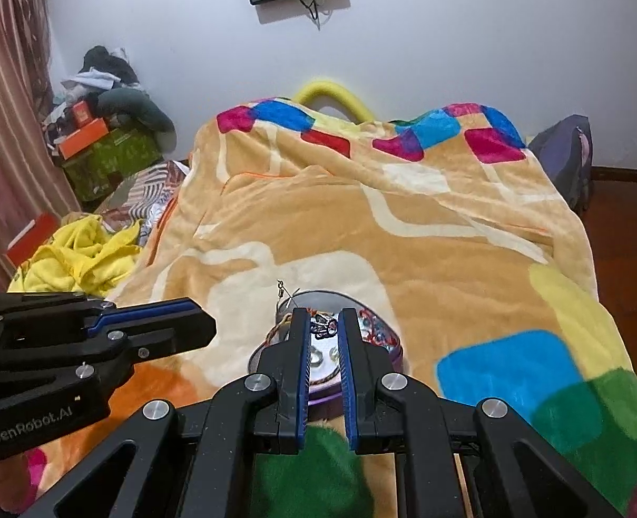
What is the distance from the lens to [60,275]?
54.5 centimetres

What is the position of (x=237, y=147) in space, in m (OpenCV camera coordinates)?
(-0.167, -0.227, 0.628)

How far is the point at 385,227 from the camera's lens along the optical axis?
32.8 centimetres

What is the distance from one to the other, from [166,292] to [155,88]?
1.70 m

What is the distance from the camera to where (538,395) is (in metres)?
0.17

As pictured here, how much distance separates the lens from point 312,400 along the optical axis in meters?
0.18

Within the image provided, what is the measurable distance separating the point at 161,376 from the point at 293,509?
0.512 ft

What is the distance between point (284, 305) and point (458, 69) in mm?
1359

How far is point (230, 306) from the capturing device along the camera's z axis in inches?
11.83

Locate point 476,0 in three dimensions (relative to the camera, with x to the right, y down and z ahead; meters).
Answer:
(0.645, -1.029, 0.886)

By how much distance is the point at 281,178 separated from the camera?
53.4cm

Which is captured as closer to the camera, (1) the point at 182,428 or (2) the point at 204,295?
(1) the point at 182,428

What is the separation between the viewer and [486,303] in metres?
0.23

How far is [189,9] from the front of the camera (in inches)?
45.16

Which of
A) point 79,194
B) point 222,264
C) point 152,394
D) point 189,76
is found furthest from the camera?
point 79,194

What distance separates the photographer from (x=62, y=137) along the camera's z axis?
1.26m

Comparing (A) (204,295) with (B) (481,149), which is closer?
(A) (204,295)

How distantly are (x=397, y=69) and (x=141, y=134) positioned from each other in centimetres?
140.2

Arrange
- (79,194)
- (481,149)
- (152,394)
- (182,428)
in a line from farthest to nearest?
(79,194) > (481,149) > (152,394) > (182,428)

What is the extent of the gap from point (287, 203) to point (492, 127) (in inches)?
19.61

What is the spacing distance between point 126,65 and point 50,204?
920 mm

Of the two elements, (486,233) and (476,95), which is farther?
(476,95)

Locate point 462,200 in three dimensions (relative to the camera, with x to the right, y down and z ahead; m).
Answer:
(0.236, -0.093, 0.492)
